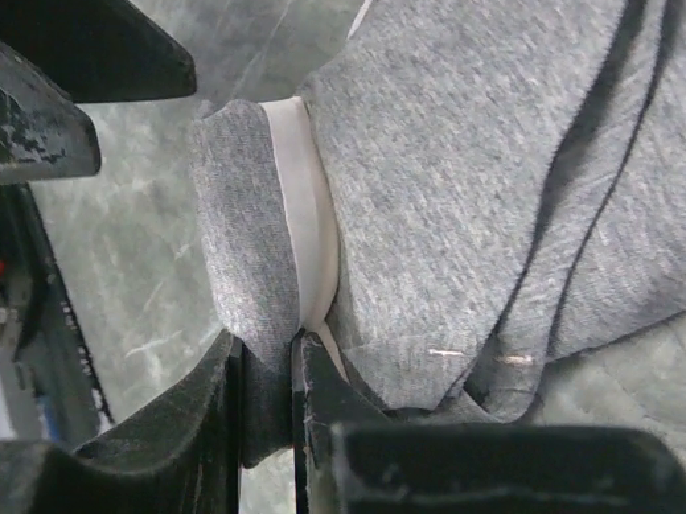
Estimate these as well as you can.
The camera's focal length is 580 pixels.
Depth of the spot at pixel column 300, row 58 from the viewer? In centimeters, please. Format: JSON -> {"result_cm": 17.1}
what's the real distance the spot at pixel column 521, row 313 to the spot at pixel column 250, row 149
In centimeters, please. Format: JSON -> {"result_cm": 7.3}
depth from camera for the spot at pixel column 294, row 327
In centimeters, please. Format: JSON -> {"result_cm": 13.5}
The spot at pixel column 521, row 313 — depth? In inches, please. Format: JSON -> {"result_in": 4.3}
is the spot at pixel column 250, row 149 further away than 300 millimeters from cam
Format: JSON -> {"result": false}
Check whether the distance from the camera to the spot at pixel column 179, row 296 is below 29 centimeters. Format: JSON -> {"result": true}
